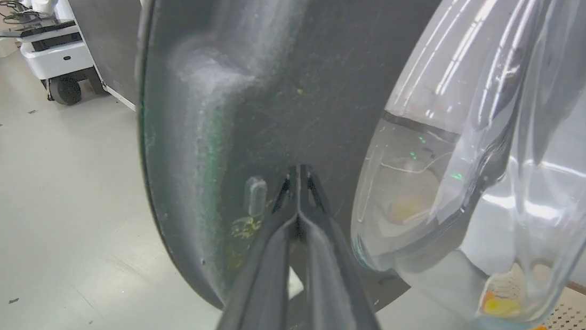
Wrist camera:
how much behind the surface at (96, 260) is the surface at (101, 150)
Approximately 44 centimeters.
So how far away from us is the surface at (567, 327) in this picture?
About 43 centimeters from the camera.
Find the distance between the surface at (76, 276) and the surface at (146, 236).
Looks like 19 centimeters.
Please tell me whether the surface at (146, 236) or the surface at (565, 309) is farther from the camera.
My answer is the surface at (146, 236).
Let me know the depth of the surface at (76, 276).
Its depth is about 70 centimeters.
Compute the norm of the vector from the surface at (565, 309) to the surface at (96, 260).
Somewhere around 107 centimeters.
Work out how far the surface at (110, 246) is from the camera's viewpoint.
I'd estimate 76 centimeters.
